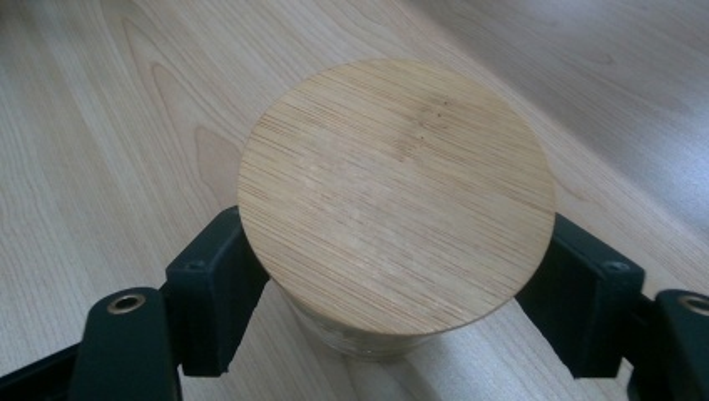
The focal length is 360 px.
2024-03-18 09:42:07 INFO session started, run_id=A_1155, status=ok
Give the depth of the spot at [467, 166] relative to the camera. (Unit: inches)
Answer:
I'd say 3.1 inches.
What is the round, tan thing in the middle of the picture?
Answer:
A wooden lid on a container
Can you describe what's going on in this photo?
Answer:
Seen from above, a container with a round wooden lid stands on a wood-grain surface. Two dark gripper fingers are positioned on either side of it. The light is soft, with a shinier patch of the surface toward the right.
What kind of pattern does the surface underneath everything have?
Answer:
It has a pale wood-grain pattern with streaks and curved lines.
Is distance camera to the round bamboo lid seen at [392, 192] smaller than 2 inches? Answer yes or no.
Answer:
No.
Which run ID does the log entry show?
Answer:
The run ID in the log entry is A_1155.
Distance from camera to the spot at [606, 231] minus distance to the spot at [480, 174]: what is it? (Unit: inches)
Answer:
About 4.7 inches further away.
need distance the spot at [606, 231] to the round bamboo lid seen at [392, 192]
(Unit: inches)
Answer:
Estimated: 7.1 inches.
